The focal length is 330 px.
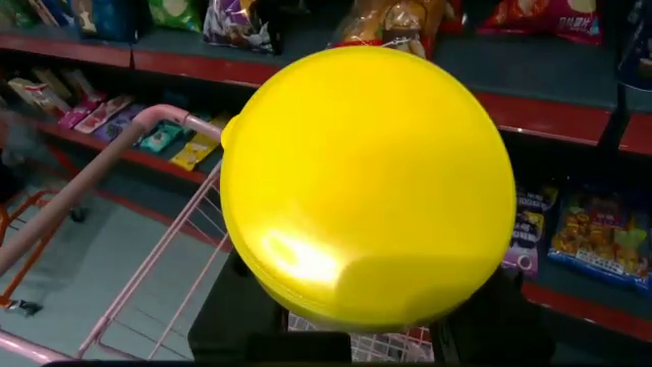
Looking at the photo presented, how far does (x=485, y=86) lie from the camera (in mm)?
439

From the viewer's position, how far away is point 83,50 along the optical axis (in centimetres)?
87.1

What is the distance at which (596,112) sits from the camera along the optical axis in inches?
15.25

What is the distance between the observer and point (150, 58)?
29.58 inches

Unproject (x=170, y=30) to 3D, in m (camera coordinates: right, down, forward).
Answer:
(-0.379, -0.377, 0.784)

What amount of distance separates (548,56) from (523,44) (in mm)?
49

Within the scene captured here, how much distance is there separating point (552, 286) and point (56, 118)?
1993 mm

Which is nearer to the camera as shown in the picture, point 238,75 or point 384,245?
point 384,245

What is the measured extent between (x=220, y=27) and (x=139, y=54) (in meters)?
0.26

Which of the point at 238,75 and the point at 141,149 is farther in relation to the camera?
the point at 141,149

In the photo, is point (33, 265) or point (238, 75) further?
point (33, 265)

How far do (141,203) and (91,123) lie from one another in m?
0.56

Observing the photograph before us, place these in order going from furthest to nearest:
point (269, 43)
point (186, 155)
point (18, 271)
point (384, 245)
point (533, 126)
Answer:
point (18, 271) → point (186, 155) → point (269, 43) → point (533, 126) → point (384, 245)

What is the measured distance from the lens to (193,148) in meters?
1.18

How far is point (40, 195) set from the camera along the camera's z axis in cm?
201.1

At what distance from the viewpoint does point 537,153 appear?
800 mm

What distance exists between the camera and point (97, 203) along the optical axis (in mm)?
2013

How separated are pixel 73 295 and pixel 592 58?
2.22 metres

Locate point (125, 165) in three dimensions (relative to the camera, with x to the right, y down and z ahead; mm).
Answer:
(-1259, -142, 2034)

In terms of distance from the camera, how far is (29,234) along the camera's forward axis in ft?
1.47

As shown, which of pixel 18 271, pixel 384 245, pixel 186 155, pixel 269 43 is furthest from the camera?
pixel 18 271

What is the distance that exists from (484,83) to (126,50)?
78.8 cm

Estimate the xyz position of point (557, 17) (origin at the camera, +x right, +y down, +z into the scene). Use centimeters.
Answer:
(32.5, -24.4, 47.6)
